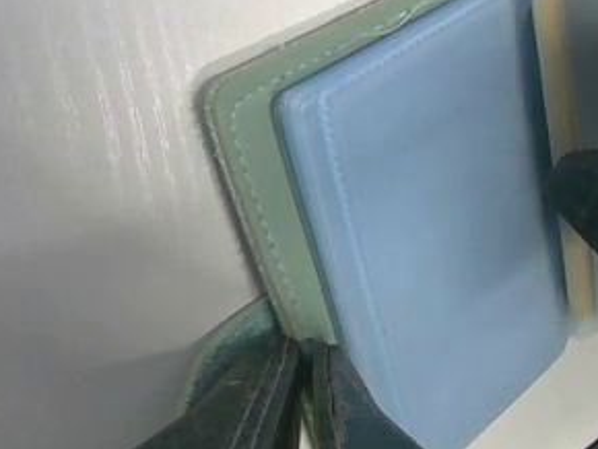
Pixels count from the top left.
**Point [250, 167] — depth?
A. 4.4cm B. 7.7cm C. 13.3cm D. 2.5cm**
C. 13.3cm

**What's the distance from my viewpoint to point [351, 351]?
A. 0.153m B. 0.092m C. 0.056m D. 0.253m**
A. 0.153m

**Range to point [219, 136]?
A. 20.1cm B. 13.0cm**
B. 13.0cm

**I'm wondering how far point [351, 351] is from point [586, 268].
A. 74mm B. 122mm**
A. 74mm

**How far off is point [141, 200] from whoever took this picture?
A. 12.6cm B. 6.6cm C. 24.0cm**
A. 12.6cm

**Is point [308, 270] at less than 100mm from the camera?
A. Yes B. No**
B. No

